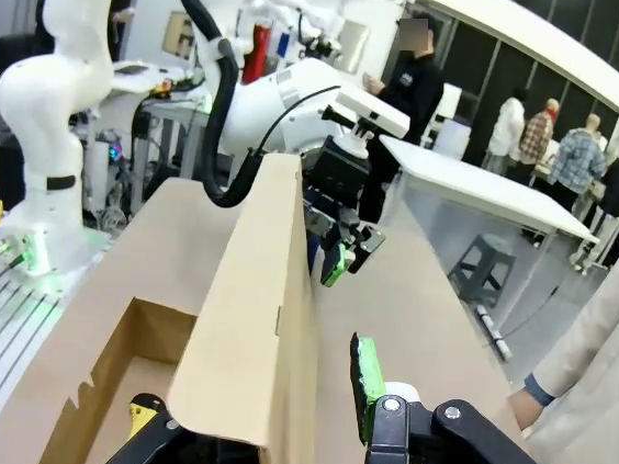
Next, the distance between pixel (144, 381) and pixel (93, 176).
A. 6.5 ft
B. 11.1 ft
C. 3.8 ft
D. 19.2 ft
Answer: A
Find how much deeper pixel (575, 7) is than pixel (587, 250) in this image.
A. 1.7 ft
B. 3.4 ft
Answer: B
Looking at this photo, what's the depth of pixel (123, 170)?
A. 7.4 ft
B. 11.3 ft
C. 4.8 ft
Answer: A
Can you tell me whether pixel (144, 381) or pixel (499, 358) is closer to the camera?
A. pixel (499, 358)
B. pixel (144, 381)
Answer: B
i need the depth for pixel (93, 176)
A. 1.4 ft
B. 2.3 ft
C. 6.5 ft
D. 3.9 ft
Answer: C
